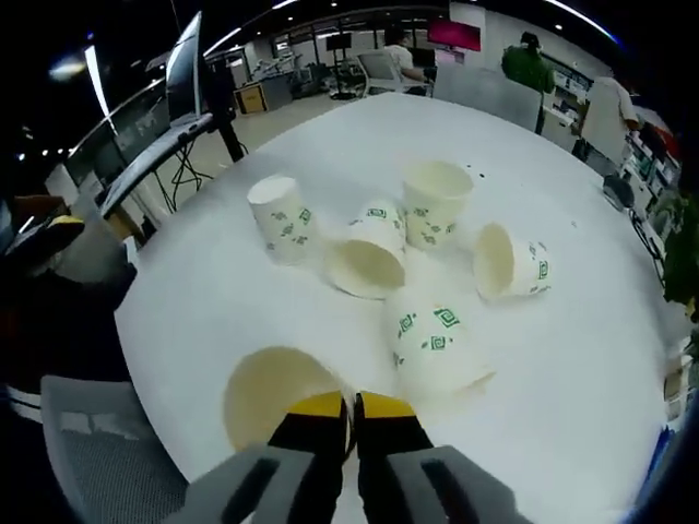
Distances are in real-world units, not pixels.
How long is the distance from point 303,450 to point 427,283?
0.20 meters

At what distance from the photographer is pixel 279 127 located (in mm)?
2607

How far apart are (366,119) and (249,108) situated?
4.69 meters

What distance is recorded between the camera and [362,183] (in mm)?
335

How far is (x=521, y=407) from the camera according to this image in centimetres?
14.4

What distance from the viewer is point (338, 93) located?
321.3 centimetres

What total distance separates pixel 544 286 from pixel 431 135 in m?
0.44

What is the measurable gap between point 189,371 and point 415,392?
23.1 centimetres

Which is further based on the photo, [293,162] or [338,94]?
[338,94]

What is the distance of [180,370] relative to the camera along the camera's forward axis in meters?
0.20

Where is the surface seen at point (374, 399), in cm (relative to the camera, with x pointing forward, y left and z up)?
(10.2, -1.2, -5.9)

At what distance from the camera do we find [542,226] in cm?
26.3

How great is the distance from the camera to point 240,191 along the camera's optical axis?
1.219ft

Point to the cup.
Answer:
(279, 395)

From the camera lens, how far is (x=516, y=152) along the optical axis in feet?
1.35

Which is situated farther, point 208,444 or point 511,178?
point 511,178

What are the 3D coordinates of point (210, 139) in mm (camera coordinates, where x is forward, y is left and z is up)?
(3063, 2567, 2579)

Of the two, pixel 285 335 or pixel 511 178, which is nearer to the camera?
pixel 285 335
